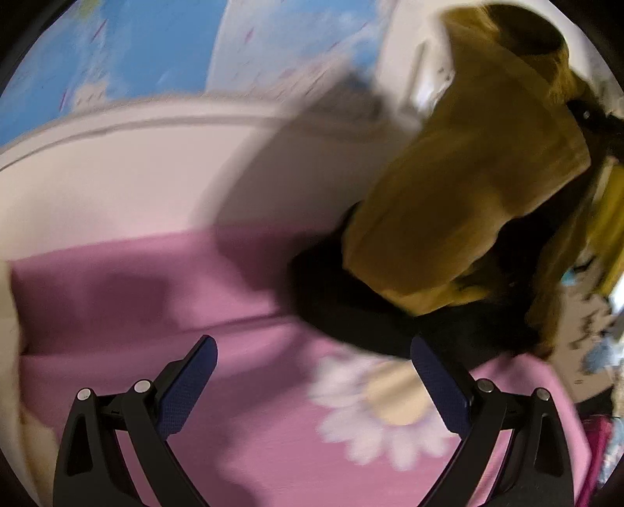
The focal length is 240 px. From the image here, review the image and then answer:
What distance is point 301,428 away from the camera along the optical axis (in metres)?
0.128

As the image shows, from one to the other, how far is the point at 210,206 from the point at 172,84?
11.6cm

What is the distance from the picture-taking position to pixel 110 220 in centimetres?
15.6

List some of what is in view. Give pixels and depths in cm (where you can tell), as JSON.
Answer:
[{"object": "white board", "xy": [117, 156]}, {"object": "pink bed sheet", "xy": [117, 296], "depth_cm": 15.7}, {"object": "mustard-yellow garment", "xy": [467, 195]}]

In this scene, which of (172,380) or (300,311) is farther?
(300,311)

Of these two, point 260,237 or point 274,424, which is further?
point 260,237

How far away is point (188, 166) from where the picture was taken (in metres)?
0.164

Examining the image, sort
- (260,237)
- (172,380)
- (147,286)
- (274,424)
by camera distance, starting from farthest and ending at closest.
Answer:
(260,237) > (147,286) > (274,424) > (172,380)

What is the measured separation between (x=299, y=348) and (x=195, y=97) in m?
0.204

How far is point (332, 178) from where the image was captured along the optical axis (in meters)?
0.230

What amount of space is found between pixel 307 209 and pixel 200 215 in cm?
10.9

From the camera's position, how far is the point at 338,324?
0.614 ft

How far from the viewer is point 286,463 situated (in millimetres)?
108

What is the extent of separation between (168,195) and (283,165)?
0.346 ft

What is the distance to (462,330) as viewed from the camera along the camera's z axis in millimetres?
189

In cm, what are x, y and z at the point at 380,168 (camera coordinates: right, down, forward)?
(7.5, -10.8, 24.2)

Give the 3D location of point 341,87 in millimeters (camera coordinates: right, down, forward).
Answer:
(25, -152, 162)

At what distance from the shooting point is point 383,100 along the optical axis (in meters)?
0.180
